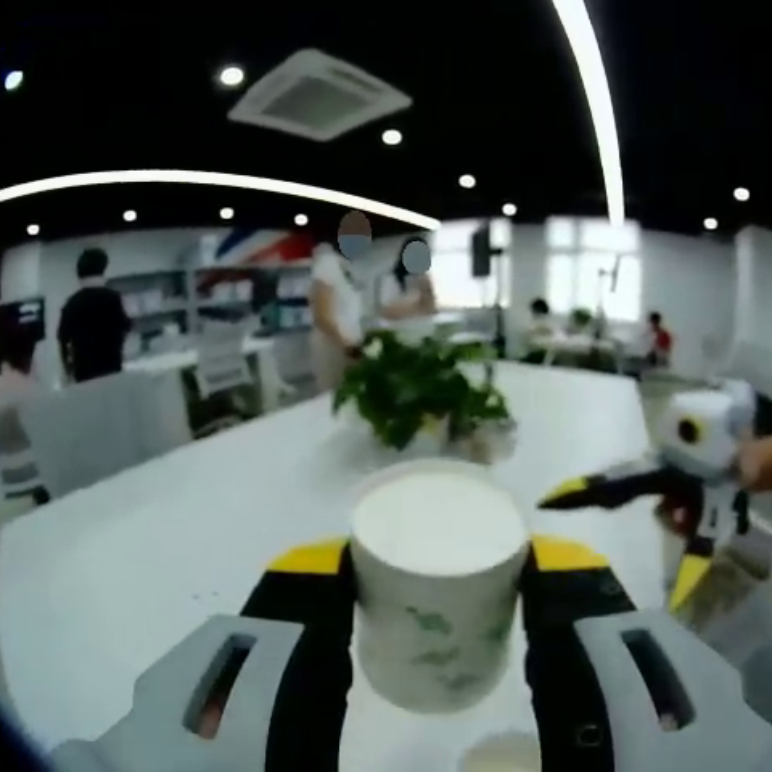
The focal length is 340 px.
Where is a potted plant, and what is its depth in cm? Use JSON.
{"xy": [410, 390], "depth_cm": 67.3}
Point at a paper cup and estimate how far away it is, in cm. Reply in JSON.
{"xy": [439, 534], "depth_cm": 8.4}
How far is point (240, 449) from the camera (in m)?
0.859
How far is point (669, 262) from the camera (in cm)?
403.8
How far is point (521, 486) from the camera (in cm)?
70.2
